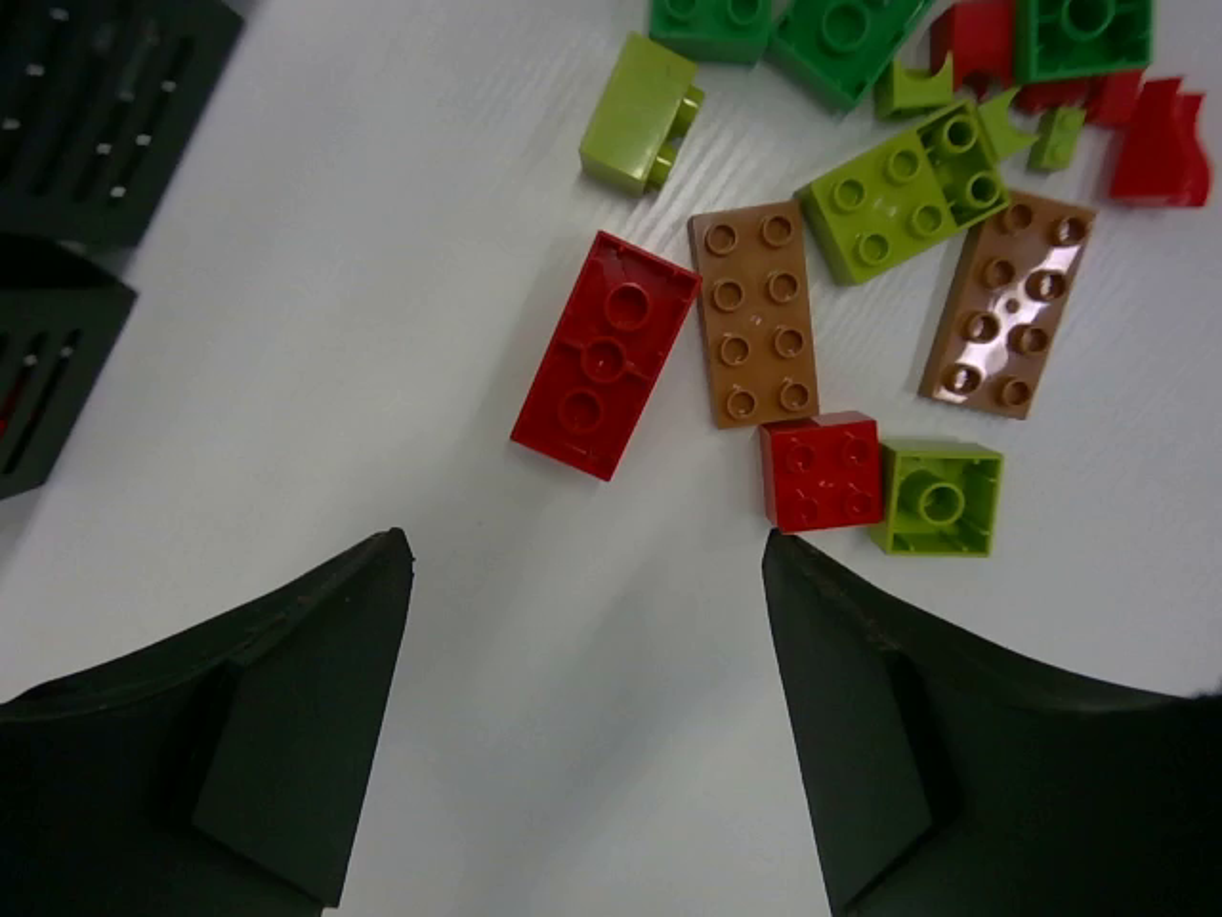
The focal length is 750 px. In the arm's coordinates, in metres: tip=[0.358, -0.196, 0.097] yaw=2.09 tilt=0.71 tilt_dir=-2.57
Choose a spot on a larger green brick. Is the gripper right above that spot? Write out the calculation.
Larger green brick: pixel (1066, 39)
Where the gripper would land: (604, 484)
Error right in the image: about 0.123 m
Error up in the image: about 0.119 m
Image right, in the arm's axes = (cos(yaw), sin(yaw)) = (cos(2.09), sin(2.09)) = (-0.496, 0.868)
Image up, in the arm's axes = (-sin(yaw), cos(yaw)) = (-0.868, -0.496)
Move = error right * image right + error up * image up = 0.123 * (-0.496, 0.868) + 0.119 * (-0.868, -0.496) = (-0.164, 0.048) m
Target = tip + move = (0.358, -0.196) + (-0.164, 0.048) = (0.194, -0.148) m
Length of the move = sqrt((-0.164)^2 + 0.048^2) = 0.171 m
Lined up (within 0.02 m)? 0.171 >= 0.02, so no
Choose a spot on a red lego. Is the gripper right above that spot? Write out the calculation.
Red lego: pixel (631, 300)
Where the gripper would land: (604, 484)
Error right in the image: about 0.008 m
Error up in the image: about 0.052 m
Image right, in the arm's axes = (cos(yaw), sin(yaw)) = (cos(2.09), sin(2.09)) = (-0.496, 0.868)
Image up, in the arm's axes = (-sin(yaw), cos(yaw)) = (-0.868, -0.496)
Move = error right * image right + error up * image up = 0.008 * (-0.496, 0.868) + 0.052 * (-0.868, -0.496) = (-0.049, -0.019) m
Target = tip + move = (0.358, -0.196) + (-0.049, -0.019) = (0.309, -0.215) m
Length of the move = sqrt((-0.049)^2 + (-0.019)^2) = 0.053 m
Lined up (within 0.02 m)? 0.053 >= 0.02, so no
